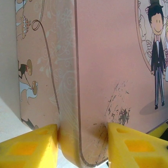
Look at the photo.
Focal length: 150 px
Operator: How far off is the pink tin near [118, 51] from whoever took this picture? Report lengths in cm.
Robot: 10 centimetres
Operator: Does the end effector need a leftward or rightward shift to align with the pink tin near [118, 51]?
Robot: right
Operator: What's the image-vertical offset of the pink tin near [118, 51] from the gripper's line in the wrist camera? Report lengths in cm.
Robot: 4 centimetres up
